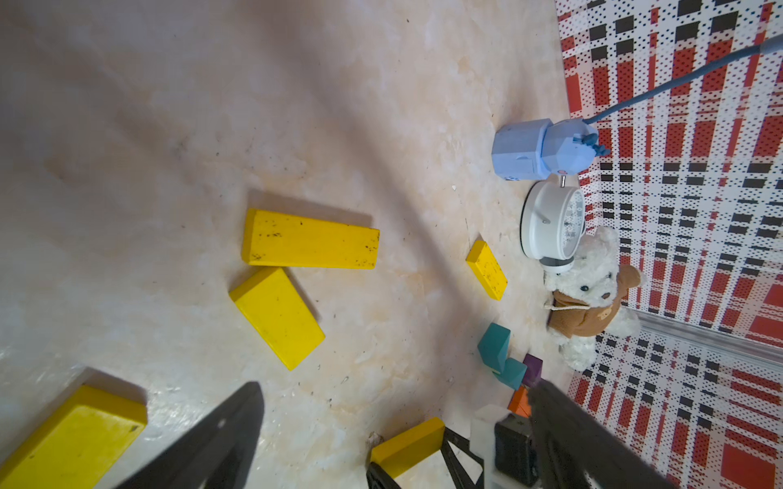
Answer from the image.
1. What about the yellow bar at pixel (286, 240), within 8 centimeters of the jaw tips? Answer yes or no.
No.
2. left/right distance from the fingertips to the teal block at pixel (493, 345)
Reply in plain English.
13.2 centimeters to the right to line up with the teal block at pixel (493, 345).
3. how far forward must the claw go to be level with the teal block at pixel (493, 345)
Reply in plain English.
21.0 centimeters forward.
